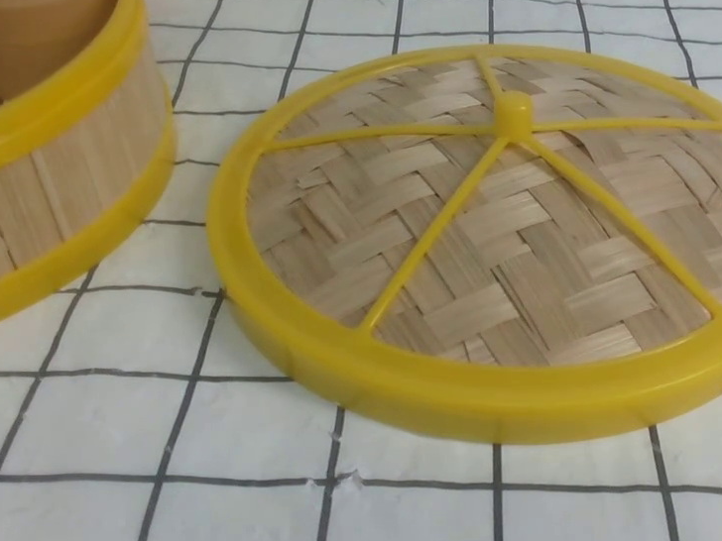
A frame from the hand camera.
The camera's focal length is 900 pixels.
Point to the lid. Format: JSON
=> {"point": [508, 237]}
If I'm looking through this camera, how far away is the spot at 598,446, in mm? Format: JSON
=> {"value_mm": 268}
